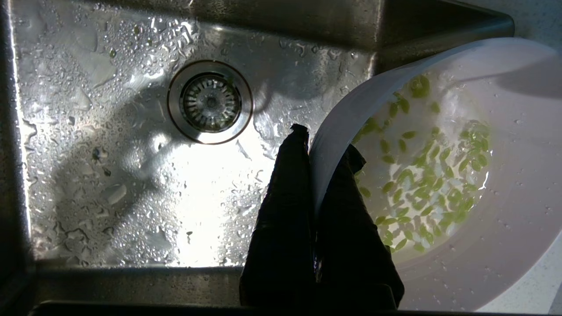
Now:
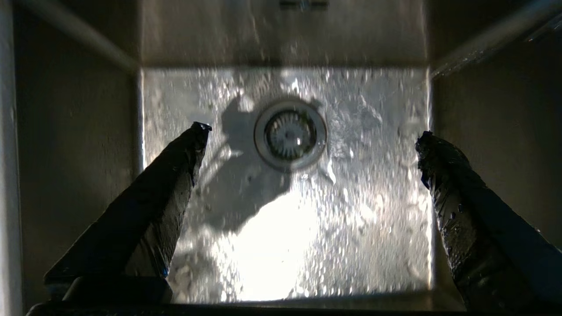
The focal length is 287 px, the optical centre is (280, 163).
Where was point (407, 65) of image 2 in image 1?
[354, 46]
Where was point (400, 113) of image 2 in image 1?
[335, 95]
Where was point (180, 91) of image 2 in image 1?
[70, 25]
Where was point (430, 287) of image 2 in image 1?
hidden
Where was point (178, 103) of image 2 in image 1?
[67, 41]
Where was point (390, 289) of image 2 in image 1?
hidden
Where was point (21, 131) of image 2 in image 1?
out of view
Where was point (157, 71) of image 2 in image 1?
out of view
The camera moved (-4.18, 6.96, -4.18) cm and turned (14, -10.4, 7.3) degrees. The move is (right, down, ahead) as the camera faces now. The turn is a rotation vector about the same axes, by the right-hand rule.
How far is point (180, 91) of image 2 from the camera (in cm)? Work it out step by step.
Same point in image 1: (70, 25)
Lens distortion: small
Corrected for the turn = (70, 25) rotated by (-14, 10.4, -7.3) degrees = (143, 133)
Parallax in y = 133 - 91 = 42 px
Pixels from centre = 133 - 163 = -30 px
Depth = (focal length * move down - pixels from centre * move ahead) / parallax = (287 * 6.96 - (-30) * (-4.18)) / 42 = (1997.52 - 125.4) / 42 = 1872.12 / 42 = 44.6 cm
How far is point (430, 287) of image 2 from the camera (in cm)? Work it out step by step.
Same point in image 1: hidden, so can't triangulate
Estimated depth ~ 46.5 cm
